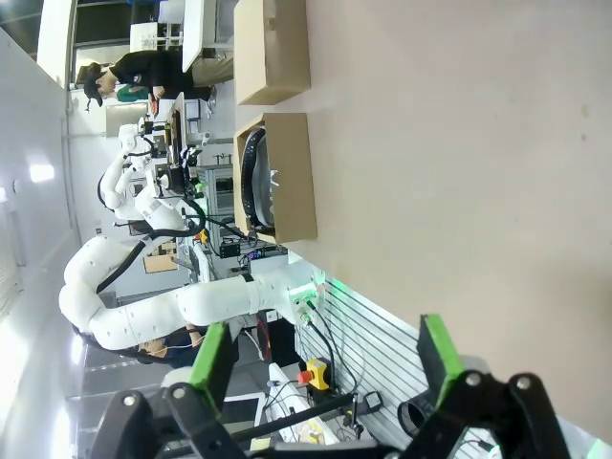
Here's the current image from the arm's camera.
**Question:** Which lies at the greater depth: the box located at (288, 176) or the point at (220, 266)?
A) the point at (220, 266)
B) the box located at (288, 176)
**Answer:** A) the point at (220, 266)

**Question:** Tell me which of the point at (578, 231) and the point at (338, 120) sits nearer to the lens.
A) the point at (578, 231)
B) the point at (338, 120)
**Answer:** A) the point at (578, 231)

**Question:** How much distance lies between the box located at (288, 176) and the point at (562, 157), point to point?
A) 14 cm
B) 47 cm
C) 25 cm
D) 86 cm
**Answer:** B) 47 cm

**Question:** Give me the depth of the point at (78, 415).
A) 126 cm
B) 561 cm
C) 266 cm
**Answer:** C) 266 cm

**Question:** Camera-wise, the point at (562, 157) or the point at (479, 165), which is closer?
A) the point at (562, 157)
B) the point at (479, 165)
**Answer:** A) the point at (562, 157)

